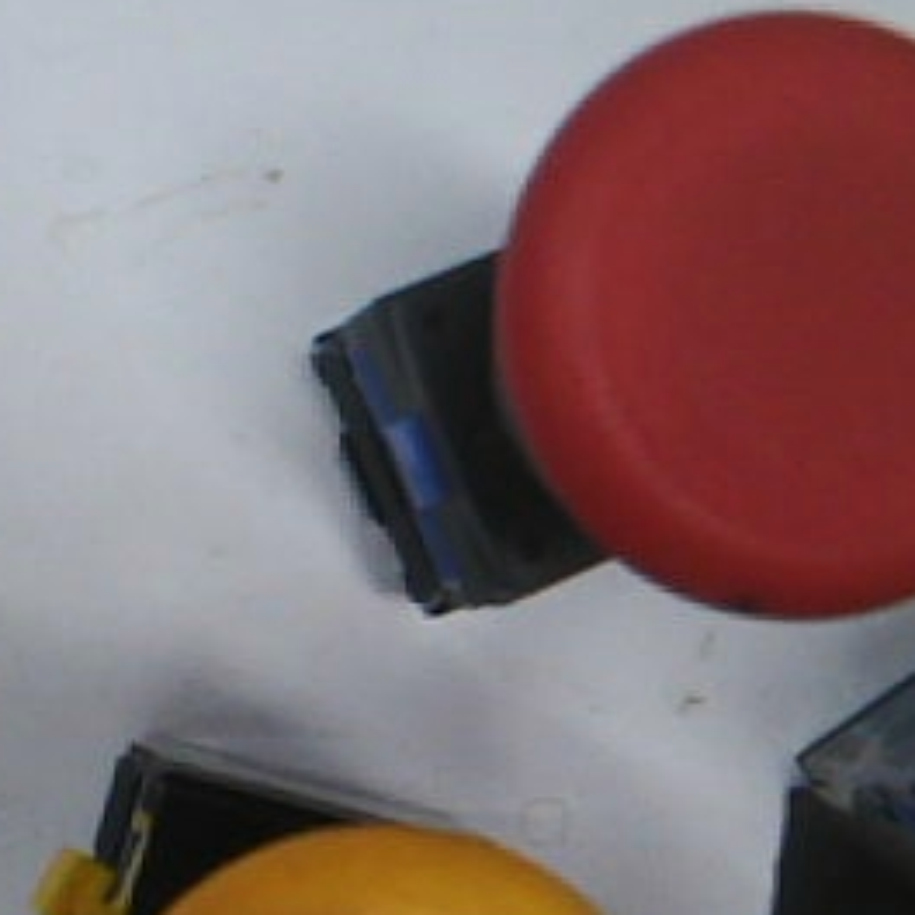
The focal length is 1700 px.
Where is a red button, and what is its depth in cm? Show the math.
Position in the image: (795, 265)
Edge pixels: (793, 15), (793, 615)
Size in pixels = 615 - 15 = 600 px
Actual size ≈ 3.9 cm
Distance = focal length × actual size / size in pixels = 1700 × 3.9 / 600 = 11.1 cm
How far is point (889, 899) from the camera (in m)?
0.10
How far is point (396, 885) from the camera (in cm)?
10.4
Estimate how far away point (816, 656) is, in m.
0.19
